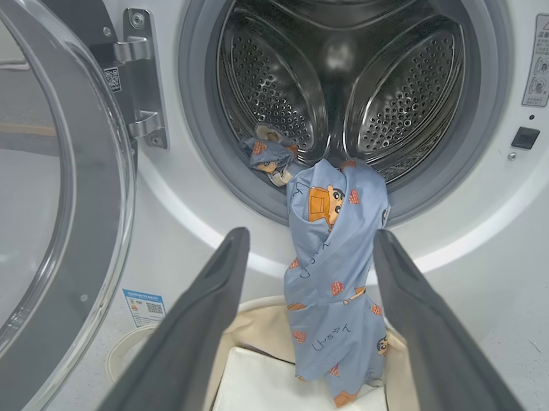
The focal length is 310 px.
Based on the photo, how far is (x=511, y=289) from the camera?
15.10 inches

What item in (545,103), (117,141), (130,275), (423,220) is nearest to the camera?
(117,141)

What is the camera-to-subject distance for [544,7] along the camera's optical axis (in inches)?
8.82

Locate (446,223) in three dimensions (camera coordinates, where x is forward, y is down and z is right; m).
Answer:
(0.369, 0.023, 0.218)

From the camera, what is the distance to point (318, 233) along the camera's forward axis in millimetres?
355

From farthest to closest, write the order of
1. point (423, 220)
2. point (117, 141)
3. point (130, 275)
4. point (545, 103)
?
point (130, 275), point (423, 220), point (545, 103), point (117, 141)

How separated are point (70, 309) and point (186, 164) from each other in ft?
0.654

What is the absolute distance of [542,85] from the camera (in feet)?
0.845

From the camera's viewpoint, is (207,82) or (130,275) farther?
(130,275)

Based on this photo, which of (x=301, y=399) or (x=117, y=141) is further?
(x=301, y=399)

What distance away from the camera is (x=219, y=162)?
0.390 m

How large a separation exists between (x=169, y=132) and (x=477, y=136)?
0.339 m

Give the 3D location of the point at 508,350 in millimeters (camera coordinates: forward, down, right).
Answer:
(581, 307, 487)

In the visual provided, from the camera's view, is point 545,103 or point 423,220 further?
point 423,220

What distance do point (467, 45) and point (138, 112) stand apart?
1.126 feet

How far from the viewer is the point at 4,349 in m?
0.241

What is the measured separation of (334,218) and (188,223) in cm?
19.7

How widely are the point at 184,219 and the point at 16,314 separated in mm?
201

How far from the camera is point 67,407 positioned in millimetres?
529

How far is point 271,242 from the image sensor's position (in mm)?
444

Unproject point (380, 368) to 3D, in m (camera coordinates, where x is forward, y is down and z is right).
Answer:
(0.457, 0.250, 0.161)

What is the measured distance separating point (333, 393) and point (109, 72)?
46.4 centimetres

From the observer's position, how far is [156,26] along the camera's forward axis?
307mm
